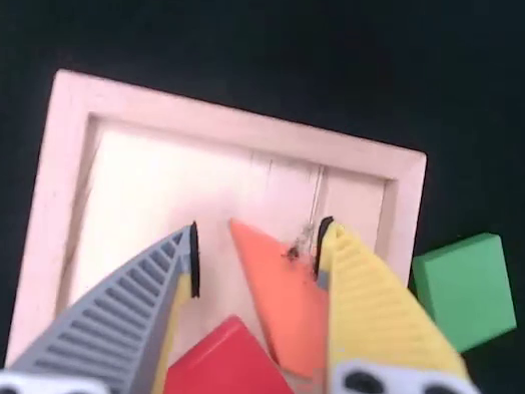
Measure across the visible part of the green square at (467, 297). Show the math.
Physical span ≈ 3.8 cm
Edge pixels: (449, 245), (483, 343)
Span in pixels = √((483 − 449)² + (343 − 245)²) = 104 px
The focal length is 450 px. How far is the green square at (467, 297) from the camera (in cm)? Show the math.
Depth = focal length × physical span ÷ span in pixels = 450 × 3.8 ÷ 104 = 16.4 cm
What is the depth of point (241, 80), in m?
0.150
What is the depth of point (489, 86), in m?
0.182
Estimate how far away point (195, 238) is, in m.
0.122
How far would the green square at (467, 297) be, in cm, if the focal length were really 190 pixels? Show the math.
Depth = focal length × physical span ÷ span in pixels = 190 × 3.8 ÷ 104 = 6.9 cm
